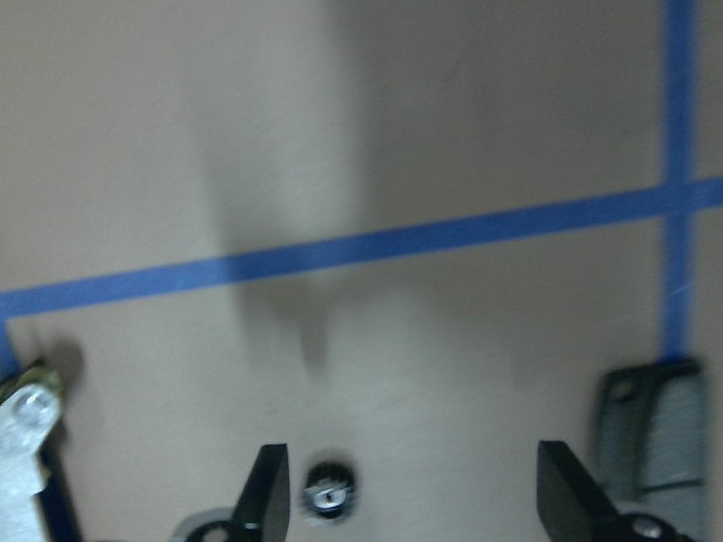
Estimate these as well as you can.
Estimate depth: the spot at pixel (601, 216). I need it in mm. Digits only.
191

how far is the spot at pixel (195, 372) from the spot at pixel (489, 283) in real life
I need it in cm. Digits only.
11.5

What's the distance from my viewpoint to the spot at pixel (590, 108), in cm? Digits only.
18.2

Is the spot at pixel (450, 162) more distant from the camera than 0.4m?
no

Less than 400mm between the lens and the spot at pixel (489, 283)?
yes

